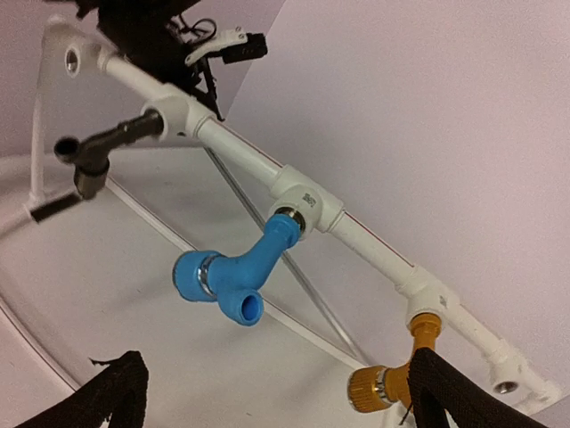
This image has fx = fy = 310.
- Q: distance between point (172, 399) and point (36, 110)?
A: 20.4 inches B: 11.5 inches
- A
- What's the depth of point (324, 214) in this frame?
A: 42.2 inches B: 4.8 inches C: 20.5 inches D: 10.0 inches
- D
- How far are point (36, 182) and point (465, 95) from each other?
A: 32.6 inches B: 16.7 inches C: 8.5 inches
- A
